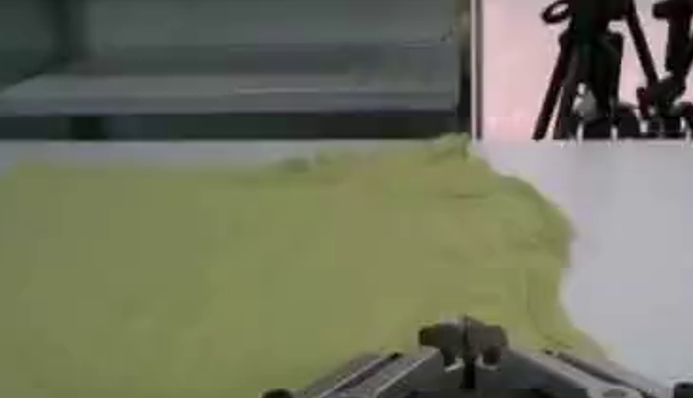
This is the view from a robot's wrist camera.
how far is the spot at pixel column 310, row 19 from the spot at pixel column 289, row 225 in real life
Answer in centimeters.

102.7 centimeters

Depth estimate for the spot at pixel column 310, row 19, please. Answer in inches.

56.3 inches

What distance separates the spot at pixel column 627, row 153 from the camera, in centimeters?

56.4 centimeters

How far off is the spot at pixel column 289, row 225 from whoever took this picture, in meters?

0.493 meters

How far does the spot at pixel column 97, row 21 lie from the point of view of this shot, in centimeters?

154.4 centimeters

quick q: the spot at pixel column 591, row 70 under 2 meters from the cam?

yes

